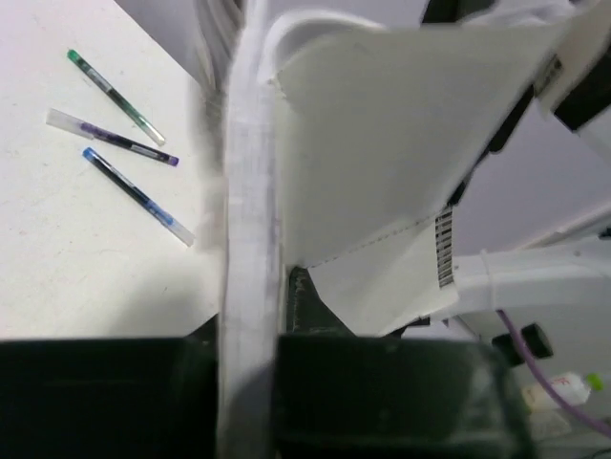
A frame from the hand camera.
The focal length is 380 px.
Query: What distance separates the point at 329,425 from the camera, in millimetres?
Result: About 29mm from the camera.
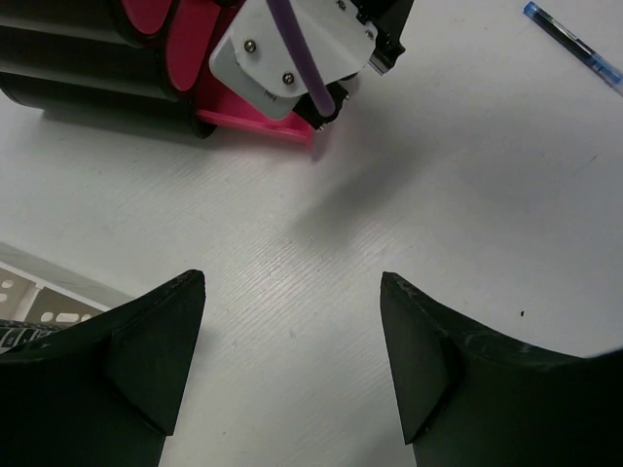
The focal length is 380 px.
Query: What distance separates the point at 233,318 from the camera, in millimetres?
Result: About 324mm from the camera.
